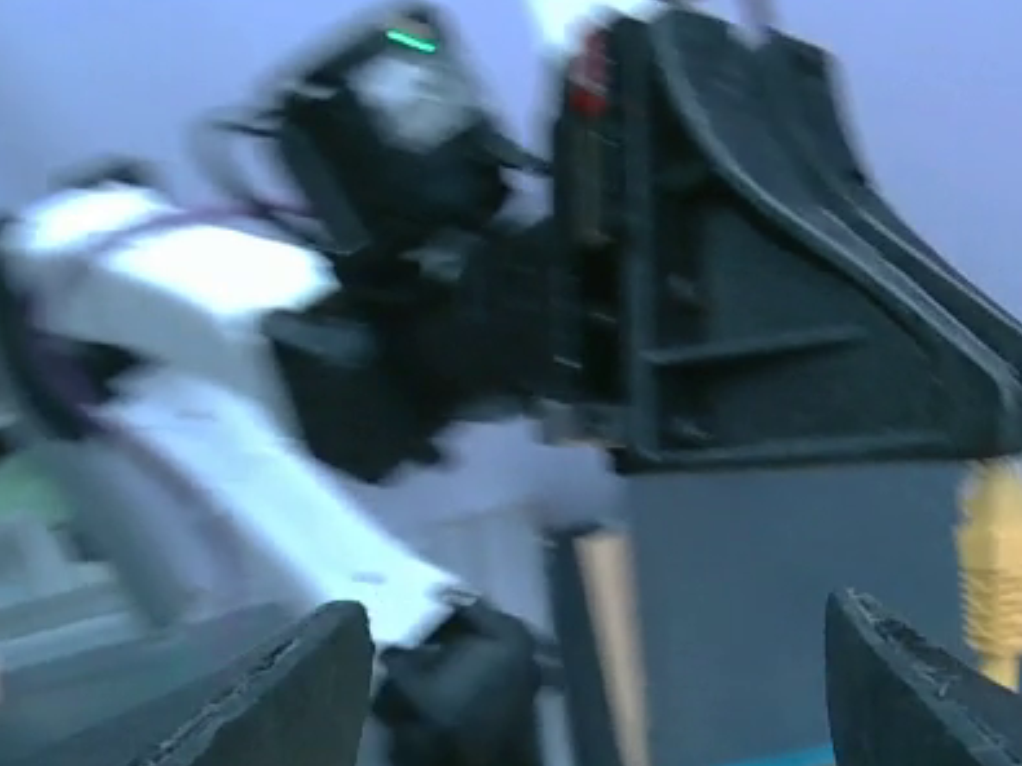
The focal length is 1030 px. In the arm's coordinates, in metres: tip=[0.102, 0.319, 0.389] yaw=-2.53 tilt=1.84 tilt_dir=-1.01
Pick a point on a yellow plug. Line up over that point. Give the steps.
Yellow plug: pixel (1002, 531)
Spot straight below the gripper: below the image
Offset right in the image ~ 0.066 m
Offset up in the image ~ 0.027 m
Image right, in the arm's axes = (cos(yaw), sin(yaw)) = (cos(-2.53), sin(-2.53)) = (-0.819, -0.574)
Image up, in the arm's axes = (-sin(yaw), cos(yaw)) = (0.574, -0.819)
Move = offset right * image right + offset up * image up = 0.066 * (-0.819, -0.574) + 0.027 * (0.574, -0.819) = (-0.039, -0.060) m
Goal = tip + move = (0.102, 0.319) + (-0.039, -0.060) = (0.063, 0.259) m
Length of the move = sqrt((-0.039)**2 + (-0.060)**2) = 0.072 m
Lined up already (within 0.02 m)? 0.072 >= 0.02, so no
